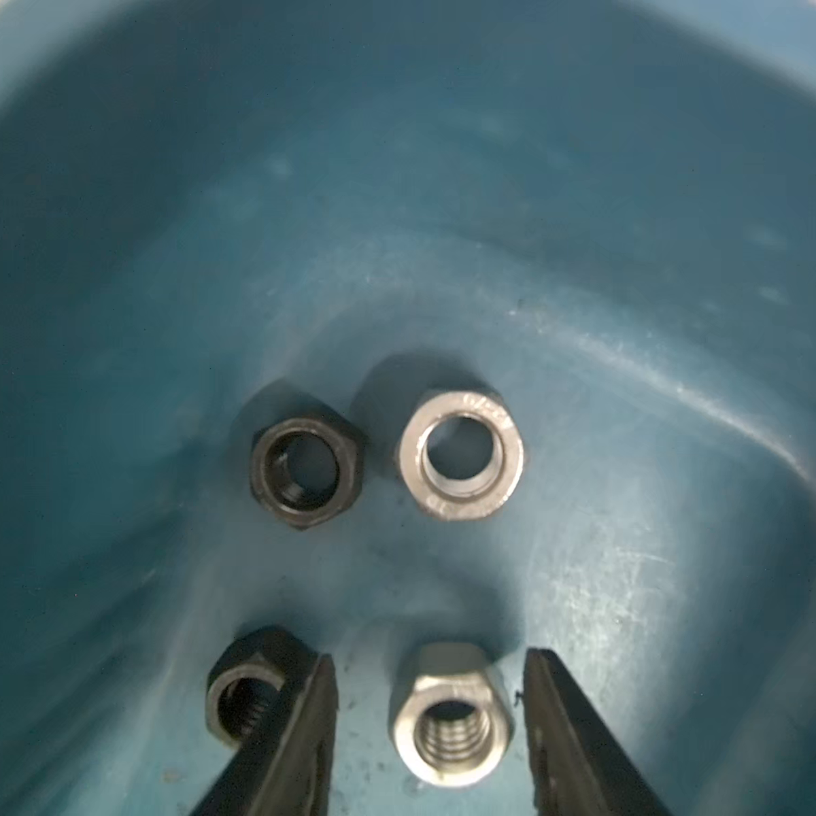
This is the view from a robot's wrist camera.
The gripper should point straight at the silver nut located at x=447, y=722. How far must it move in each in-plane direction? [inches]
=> right: 0.3 inches; down: 0.6 inches
